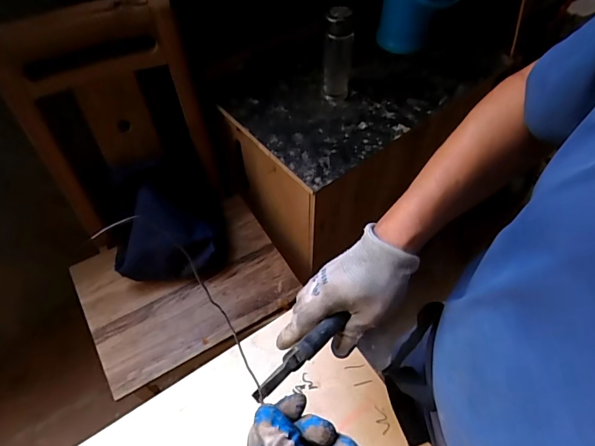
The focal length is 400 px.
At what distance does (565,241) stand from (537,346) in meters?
0.07

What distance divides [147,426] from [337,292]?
0.33 m

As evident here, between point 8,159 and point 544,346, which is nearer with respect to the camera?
point 544,346

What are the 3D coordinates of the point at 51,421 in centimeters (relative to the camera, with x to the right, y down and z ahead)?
(-72.6, 58.7, 117.1)

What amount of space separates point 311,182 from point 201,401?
0.45m

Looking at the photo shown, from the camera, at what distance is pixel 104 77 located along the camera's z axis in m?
0.80

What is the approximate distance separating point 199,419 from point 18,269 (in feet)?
2.54

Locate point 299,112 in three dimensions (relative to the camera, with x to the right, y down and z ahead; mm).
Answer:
(5, -254, 919)

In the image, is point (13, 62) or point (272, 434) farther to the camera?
point (13, 62)

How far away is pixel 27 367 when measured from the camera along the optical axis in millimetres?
1288

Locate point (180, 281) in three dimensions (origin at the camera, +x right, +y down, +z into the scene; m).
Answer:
(-0.296, 0.148, 1.013)

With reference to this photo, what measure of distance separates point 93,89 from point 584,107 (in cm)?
82.4

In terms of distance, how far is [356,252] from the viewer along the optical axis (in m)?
0.42

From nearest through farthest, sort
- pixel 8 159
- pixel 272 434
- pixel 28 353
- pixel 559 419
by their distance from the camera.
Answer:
pixel 559 419
pixel 272 434
pixel 8 159
pixel 28 353

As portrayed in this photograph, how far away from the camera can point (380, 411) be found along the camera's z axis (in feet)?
1.76

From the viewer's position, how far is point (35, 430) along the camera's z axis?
1.22 metres

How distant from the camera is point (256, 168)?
1.00 m

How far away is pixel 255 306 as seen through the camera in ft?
3.23

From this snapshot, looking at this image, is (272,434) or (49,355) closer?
(272,434)

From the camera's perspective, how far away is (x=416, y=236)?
1.299ft

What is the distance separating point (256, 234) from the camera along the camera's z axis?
1100 mm

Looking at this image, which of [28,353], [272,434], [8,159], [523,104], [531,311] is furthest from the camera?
[28,353]

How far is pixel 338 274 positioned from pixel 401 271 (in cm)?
6.3
